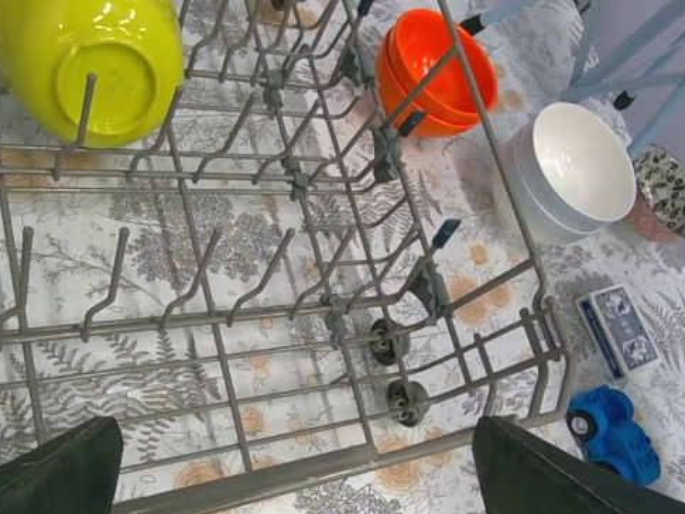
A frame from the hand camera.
fingertips to the yellow-green bowl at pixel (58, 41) along approach axis = 24.2 cm
the yellow-green bowl left/right from fingers = left: 12.9 cm
